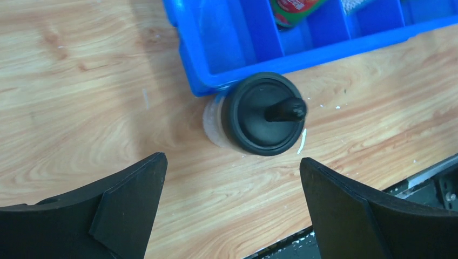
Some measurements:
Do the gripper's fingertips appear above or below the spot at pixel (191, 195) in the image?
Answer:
above
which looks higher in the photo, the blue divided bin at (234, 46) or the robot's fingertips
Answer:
the blue divided bin at (234, 46)
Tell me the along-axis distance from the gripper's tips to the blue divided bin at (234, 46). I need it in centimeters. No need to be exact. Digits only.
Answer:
17
